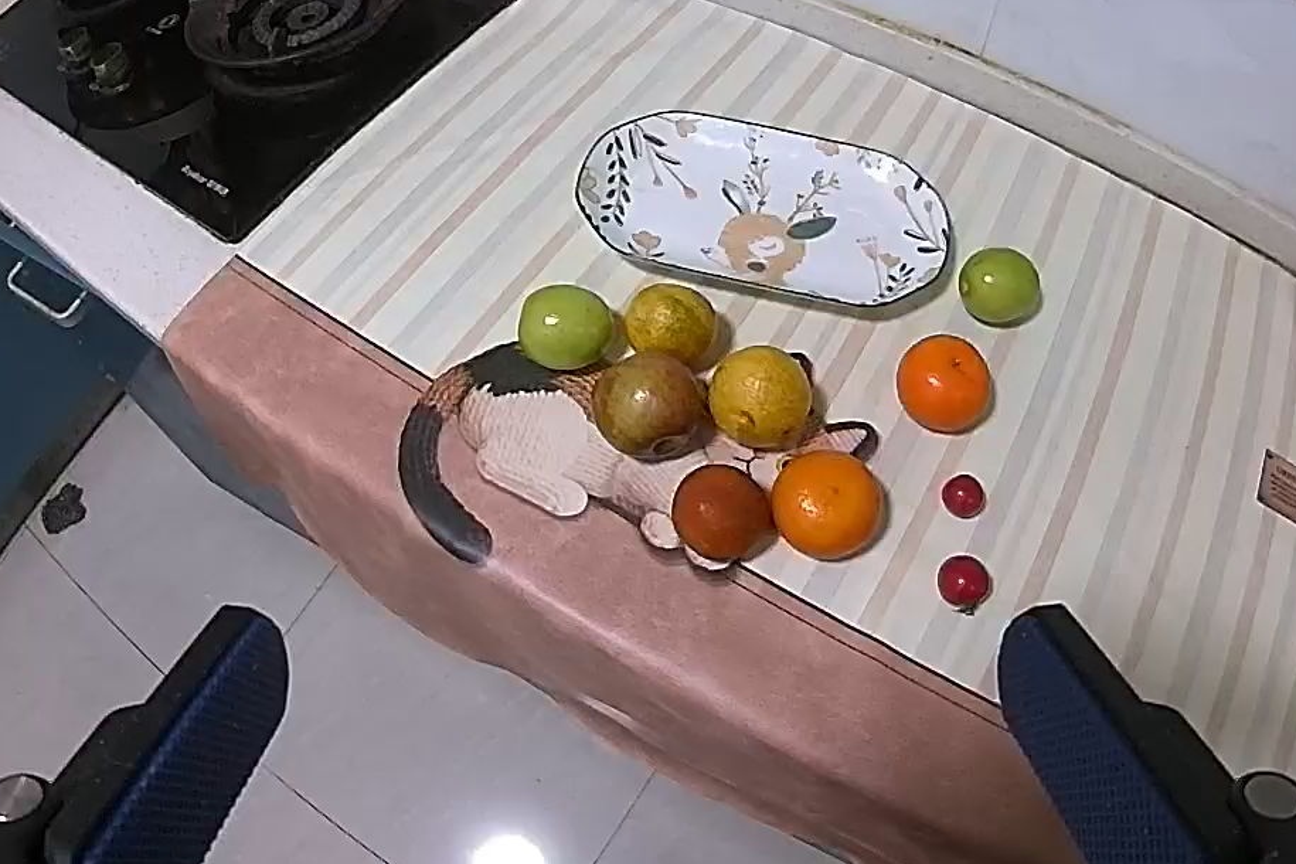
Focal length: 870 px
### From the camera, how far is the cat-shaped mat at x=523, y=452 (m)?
Looks like 0.550 m.

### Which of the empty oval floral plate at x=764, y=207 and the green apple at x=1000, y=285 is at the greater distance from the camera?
The empty oval floral plate is deeper.

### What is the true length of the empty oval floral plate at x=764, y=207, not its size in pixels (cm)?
Best guess, 28.5 cm.

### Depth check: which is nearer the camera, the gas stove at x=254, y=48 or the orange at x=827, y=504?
It's the orange.

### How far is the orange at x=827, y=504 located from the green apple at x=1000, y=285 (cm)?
Around 21.3 cm, point to point.

